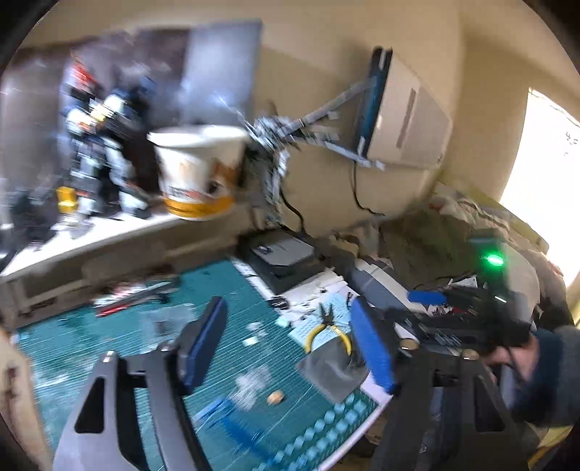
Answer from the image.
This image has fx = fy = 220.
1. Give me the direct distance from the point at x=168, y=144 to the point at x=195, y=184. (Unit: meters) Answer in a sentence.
As the crow flies, the point at x=168, y=144 to the point at x=195, y=184 is 0.076 m.
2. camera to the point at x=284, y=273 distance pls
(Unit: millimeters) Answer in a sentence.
Seen from the camera, the point at x=284, y=273 lies at a depth of 431 mm.
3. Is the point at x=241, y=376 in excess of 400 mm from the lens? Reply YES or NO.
NO.
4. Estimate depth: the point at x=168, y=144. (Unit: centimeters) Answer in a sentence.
The point at x=168, y=144 appears at a camera distance of 26.4 cm.
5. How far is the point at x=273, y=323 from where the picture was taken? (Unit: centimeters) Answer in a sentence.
The point at x=273, y=323 sits 37.4 cm from the camera.
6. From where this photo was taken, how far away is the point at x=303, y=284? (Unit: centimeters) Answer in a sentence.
The point at x=303, y=284 lies at roughly 46.1 cm from the camera.
